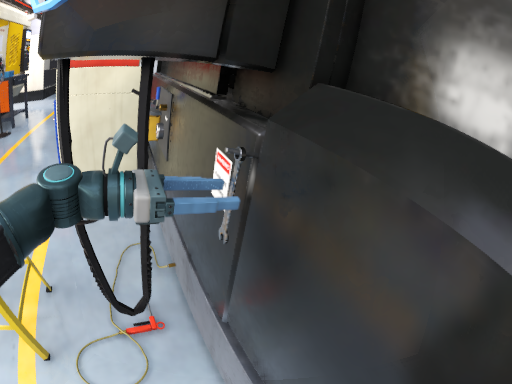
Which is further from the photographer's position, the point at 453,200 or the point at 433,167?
the point at 433,167

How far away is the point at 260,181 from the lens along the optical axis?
14.36 inches

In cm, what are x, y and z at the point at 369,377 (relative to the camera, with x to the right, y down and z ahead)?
(13.0, 21.3, 19.5)

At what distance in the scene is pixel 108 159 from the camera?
4.318 feet

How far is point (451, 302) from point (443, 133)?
0.161 metres

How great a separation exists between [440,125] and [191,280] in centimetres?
83.6

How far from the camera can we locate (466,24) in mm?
171

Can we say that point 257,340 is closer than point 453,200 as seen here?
No

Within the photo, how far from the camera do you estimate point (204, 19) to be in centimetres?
29.5

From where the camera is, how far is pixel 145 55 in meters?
0.289

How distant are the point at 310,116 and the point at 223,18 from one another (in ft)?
0.703

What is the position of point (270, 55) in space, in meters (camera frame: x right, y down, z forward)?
(0.026, -0.243, 0.378)

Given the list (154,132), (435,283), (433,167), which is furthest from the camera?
(154,132)

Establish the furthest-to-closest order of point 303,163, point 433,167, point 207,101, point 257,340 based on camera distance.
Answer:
1. point 207,101
2. point 257,340
3. point 303,163
4. point 433,167

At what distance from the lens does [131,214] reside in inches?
10.79

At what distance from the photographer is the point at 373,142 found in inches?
8.73

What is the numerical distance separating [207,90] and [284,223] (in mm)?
476

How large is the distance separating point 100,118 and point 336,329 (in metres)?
1.505

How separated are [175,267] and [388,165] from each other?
1077 mm

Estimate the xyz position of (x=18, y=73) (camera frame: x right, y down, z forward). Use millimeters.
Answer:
(-4899, -2445, 2734)

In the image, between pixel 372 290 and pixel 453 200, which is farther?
pixel 372 290

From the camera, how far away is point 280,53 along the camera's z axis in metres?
0.397

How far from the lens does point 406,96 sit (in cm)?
28.2
